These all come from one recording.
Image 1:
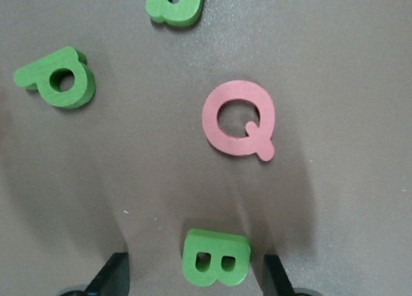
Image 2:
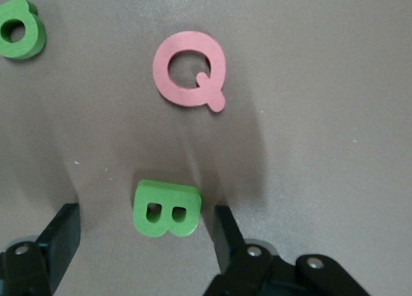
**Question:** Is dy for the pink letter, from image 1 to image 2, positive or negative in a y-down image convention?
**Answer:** negative

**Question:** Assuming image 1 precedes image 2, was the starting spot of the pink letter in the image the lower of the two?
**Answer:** yes

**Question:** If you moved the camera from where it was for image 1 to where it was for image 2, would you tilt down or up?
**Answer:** down

